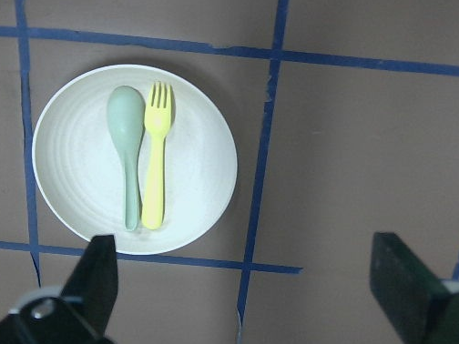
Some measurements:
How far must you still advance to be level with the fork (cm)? 26.6 cm
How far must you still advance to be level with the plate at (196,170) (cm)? 28.0 cm
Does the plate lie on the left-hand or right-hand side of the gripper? left
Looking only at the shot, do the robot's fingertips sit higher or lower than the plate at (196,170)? lower
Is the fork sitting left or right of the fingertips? left
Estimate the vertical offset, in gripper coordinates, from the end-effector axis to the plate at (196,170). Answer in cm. down by 5.0 cm
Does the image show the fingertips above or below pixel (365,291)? above
